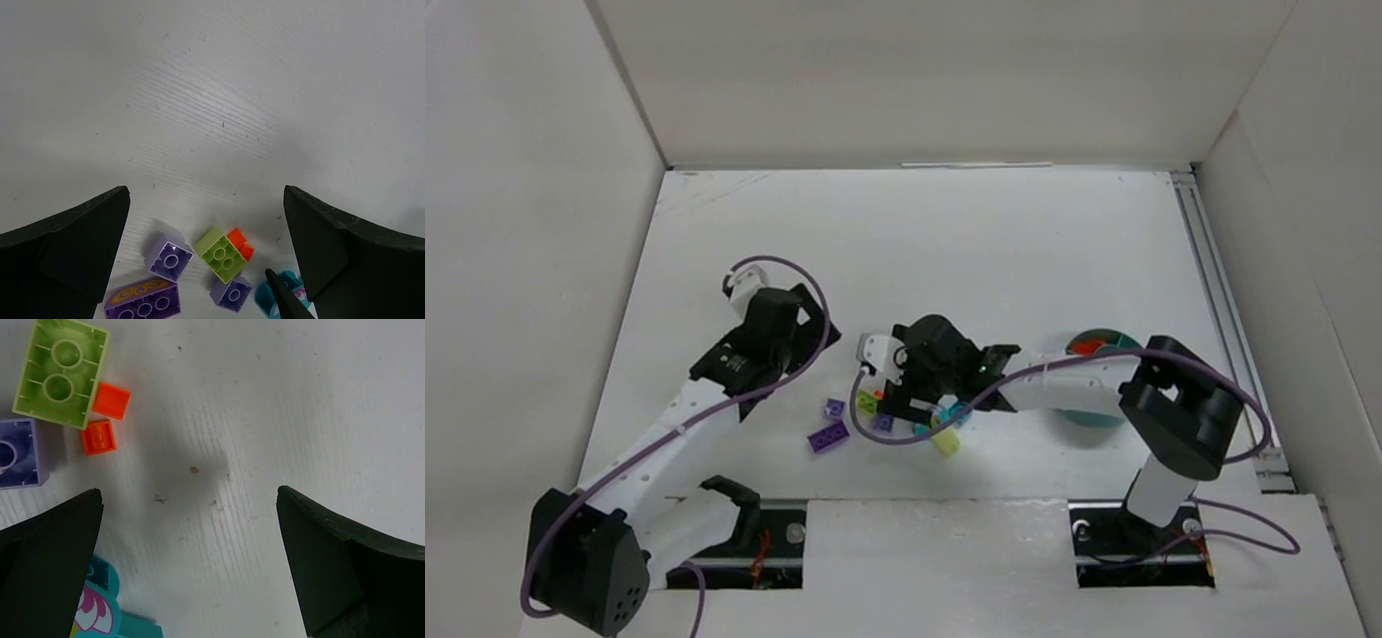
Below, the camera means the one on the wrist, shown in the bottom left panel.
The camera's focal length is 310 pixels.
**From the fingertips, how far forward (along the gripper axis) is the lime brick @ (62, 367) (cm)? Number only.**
3.7

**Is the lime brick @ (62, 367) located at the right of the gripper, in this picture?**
No

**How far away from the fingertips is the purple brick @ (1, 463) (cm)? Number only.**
8.7

